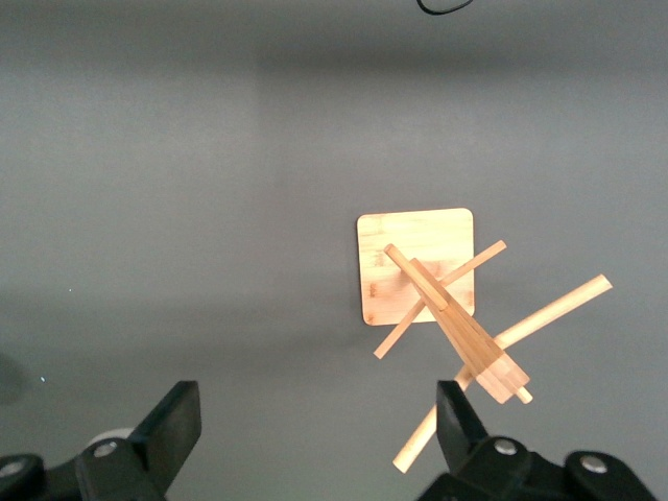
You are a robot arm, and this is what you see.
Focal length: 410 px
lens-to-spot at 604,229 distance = 57.3 cm.
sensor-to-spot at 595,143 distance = 55.5 cm.
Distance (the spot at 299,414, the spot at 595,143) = 58.3 cm.
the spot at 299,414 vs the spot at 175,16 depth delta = 8.2 cm.
